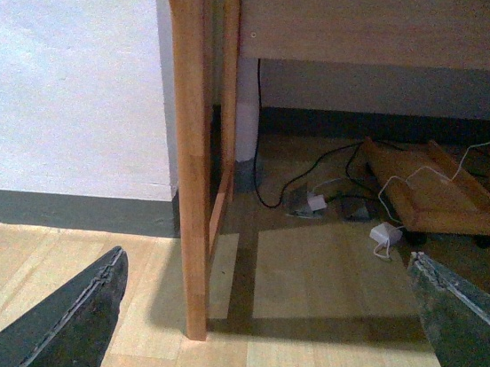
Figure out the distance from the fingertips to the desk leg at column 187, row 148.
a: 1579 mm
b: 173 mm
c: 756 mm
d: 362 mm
d
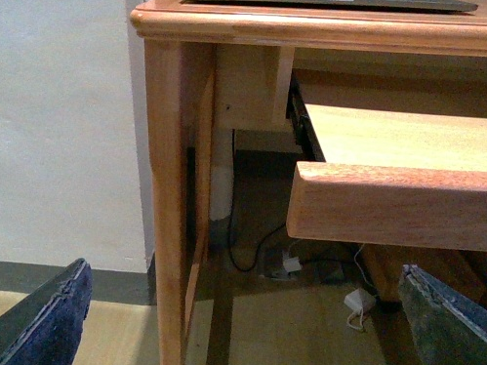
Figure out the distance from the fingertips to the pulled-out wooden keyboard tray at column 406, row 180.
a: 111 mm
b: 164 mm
b
